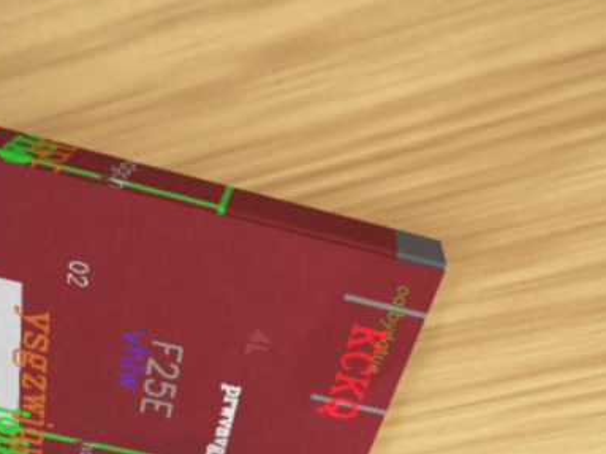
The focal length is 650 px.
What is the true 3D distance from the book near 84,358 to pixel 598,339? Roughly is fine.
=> ~4 inches.
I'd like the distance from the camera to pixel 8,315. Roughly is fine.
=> ~5 inches.
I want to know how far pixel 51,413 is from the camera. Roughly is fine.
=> ~5 inches.
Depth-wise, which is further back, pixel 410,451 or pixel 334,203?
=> Pixel 410,451.
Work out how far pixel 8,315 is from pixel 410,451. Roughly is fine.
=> ~3 inches.
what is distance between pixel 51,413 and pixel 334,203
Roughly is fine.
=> ~3 inches.
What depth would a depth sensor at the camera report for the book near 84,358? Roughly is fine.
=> ~5 inches.
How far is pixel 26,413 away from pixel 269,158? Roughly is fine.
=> ~3 inches.
